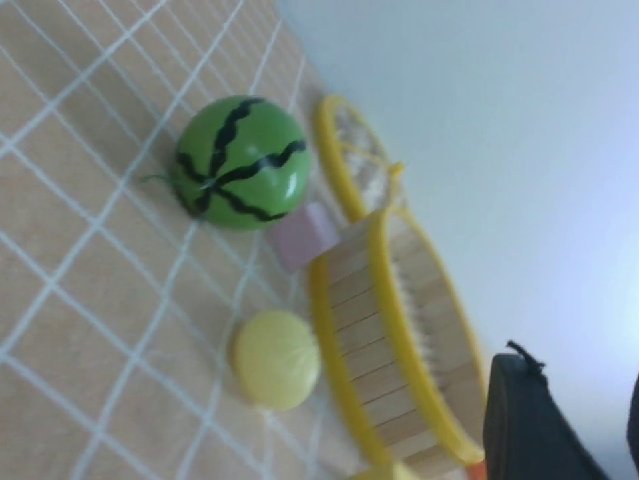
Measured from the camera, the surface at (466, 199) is 83 cm away.
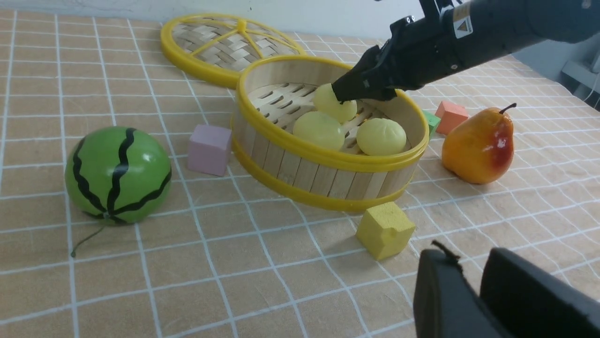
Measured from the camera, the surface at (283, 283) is 34 cm away.
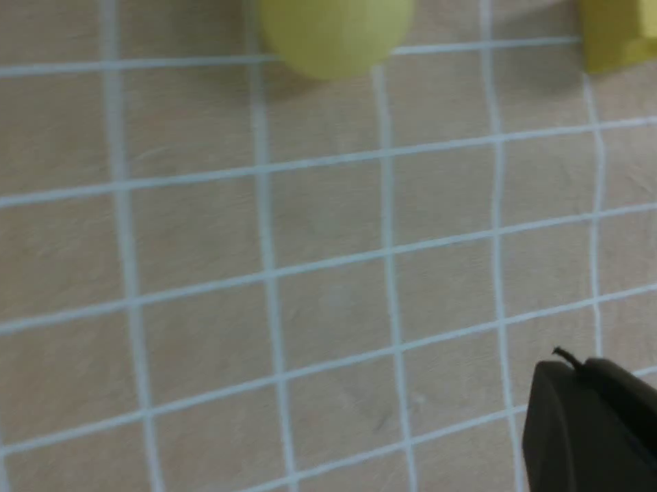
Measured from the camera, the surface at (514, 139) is 26 cm away.
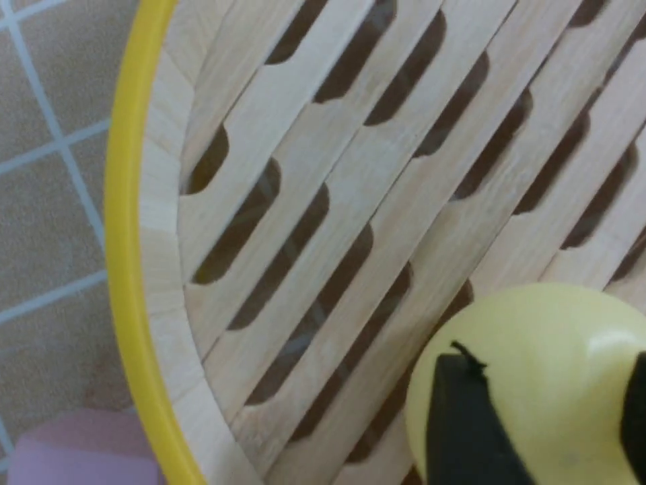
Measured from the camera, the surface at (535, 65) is 15 cm away.
